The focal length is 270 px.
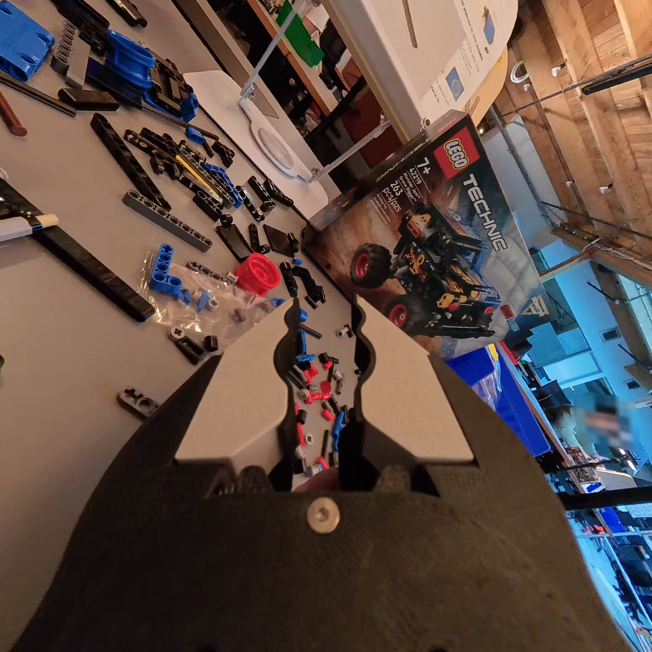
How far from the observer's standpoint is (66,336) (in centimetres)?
11.6

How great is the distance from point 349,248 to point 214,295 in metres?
0.17

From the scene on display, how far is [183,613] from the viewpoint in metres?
0.04

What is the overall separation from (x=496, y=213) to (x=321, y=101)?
158.0 cm

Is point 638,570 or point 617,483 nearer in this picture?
point 617,483

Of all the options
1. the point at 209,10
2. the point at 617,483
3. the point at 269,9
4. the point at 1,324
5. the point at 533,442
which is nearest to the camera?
the point at 1,324

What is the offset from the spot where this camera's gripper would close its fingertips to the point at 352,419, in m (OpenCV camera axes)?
(0.022, 0.095, 0.082)

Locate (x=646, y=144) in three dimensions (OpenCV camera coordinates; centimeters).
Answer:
(441.6, -250.9, 377.4)

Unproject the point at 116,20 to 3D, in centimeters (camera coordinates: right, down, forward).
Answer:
(-19.4, -28.3, 25.3)

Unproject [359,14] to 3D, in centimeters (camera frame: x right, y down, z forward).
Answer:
(3.2, -29.7, 26.1)

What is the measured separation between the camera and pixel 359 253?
1.022 feet

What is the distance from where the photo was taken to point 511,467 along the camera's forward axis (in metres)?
0.06

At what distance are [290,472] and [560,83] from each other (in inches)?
277.14

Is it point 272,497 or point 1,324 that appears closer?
point 272,497

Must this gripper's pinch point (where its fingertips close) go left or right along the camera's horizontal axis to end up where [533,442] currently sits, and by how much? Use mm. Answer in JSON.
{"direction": "right", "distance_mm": 344}

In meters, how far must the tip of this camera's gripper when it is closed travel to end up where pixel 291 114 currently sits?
2.12

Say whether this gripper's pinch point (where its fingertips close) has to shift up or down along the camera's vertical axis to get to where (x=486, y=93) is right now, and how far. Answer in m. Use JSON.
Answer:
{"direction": "up", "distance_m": 0.317}

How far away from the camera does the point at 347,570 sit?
4.3cm

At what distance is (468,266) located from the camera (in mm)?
304

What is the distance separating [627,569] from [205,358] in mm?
6770

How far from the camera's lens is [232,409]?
0.242ft

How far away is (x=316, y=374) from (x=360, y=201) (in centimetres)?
17.9

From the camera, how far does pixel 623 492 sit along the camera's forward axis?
0.98 meters

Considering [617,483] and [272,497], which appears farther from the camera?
[617,483]

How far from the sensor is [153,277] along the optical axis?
149 mm

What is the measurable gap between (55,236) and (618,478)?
12.029 ft

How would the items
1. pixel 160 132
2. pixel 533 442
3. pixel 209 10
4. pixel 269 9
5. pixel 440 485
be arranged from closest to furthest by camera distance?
pixel 440 485 < pixel 160 132 < pixel 533 442 < pixel 209 10 < pixel 269 9
